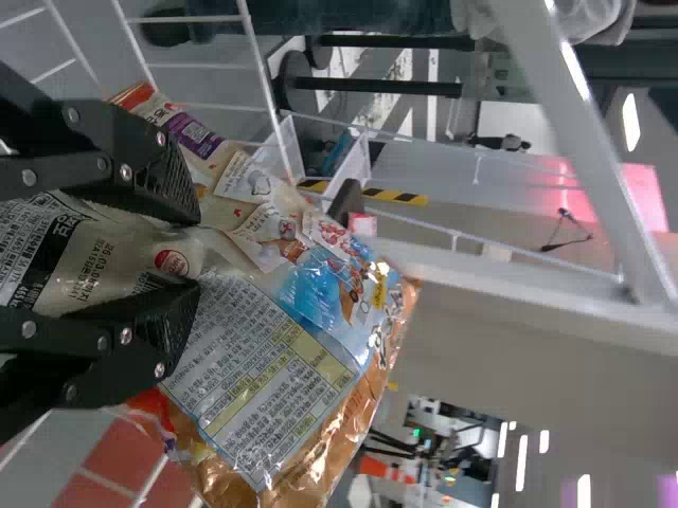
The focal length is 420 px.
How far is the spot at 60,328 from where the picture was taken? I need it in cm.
Approx. 10.1cm.
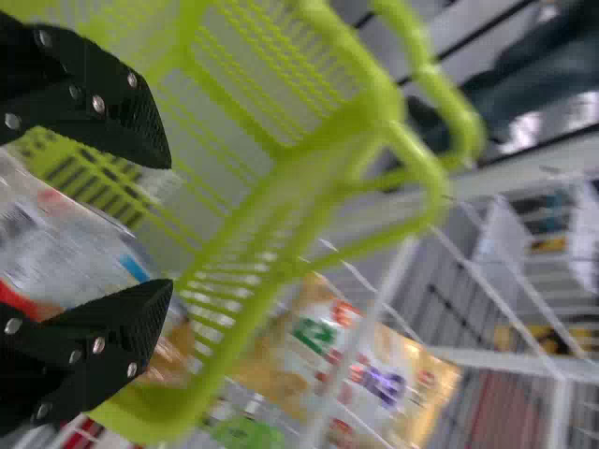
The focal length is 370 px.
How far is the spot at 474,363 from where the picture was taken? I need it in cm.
Approx. 46.3cm.
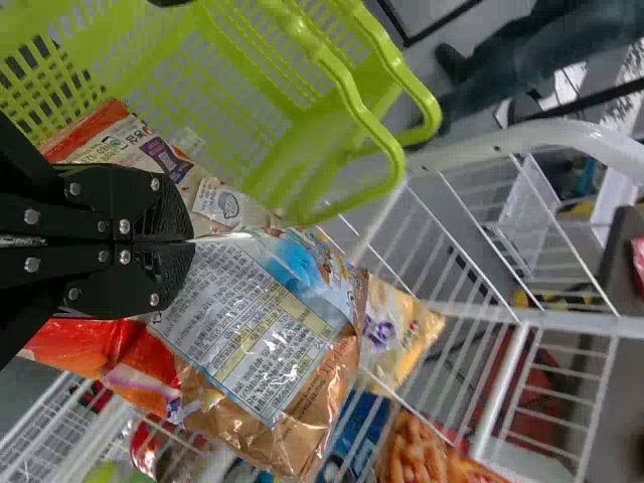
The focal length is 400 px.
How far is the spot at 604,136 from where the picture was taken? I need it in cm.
Approx. 25.8cm.
